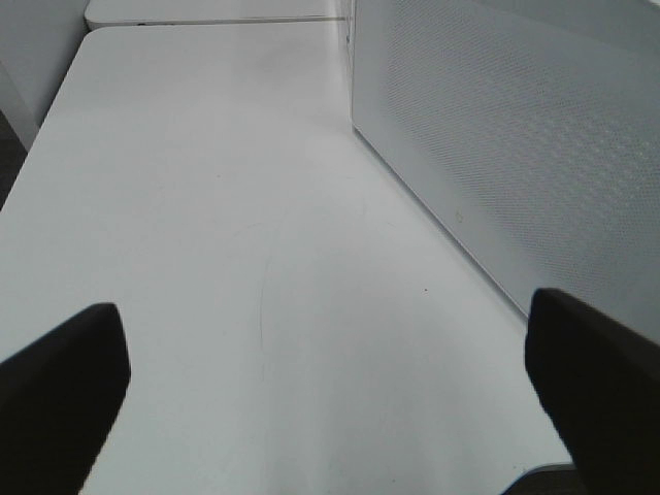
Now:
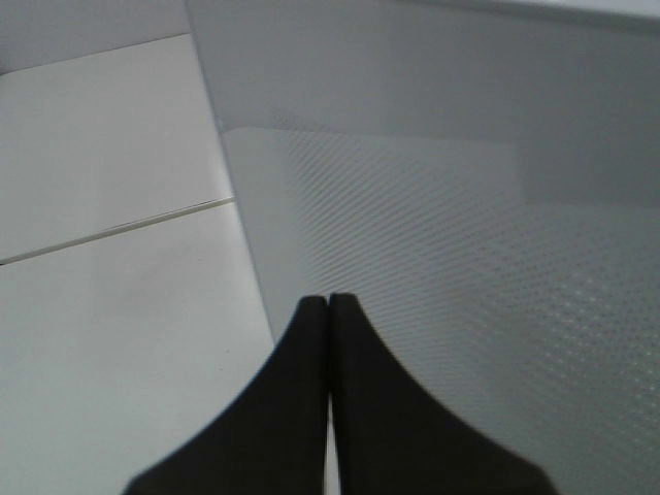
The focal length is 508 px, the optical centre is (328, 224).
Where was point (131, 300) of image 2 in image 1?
[262, 67]
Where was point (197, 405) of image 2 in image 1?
[298, 129]
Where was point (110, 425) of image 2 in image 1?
[248, 127]
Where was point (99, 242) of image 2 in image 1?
[241, 26]
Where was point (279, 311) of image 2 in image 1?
[363, 76]
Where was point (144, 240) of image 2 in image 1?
[273, 32]
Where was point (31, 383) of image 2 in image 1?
[200, 96]
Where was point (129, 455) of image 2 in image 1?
[258, 142]
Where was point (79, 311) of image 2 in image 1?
[229, 66]
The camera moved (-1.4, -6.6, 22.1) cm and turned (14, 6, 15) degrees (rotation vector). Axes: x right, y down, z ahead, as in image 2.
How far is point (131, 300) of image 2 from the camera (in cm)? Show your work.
In image 1: (262, 67)
Lens distortion: small
With the camera's turn undone = (262, 67) rotated by (-14, -6, -15) degrees = (189, 221)
Parallax in y = 221 - 300 = -79 px
Pixels from centre = 221 - 224 = -3 px
Depth = (focal length · move down - pixels from centre · move ahead) / parallax = (508 · (-6.6) - (-3) · 22.1) / (-79) = (-3352.8 - (-66.3)) / (-79) = -3286.5 / (-79) = 41.6 cm
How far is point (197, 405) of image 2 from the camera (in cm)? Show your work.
In image 1: (298, 129)
Lens distortion: small
With the camera's turn undone = (298, 129) rotated by (-14, -6, -15) degrees = (238, 270)
Parallax in y = 270 - 405 = -135 px
Pixels from centre = 270 - 224 = 46 px
Depth = (focal length · move down - pixels from centre · move ahead) / parallax = (508 · (-6.6) - 46 · 22.1) / (-135) = (-3352.8 - 1016.6) / (-135) = -4369.4 / (-135) = 32.4 cm
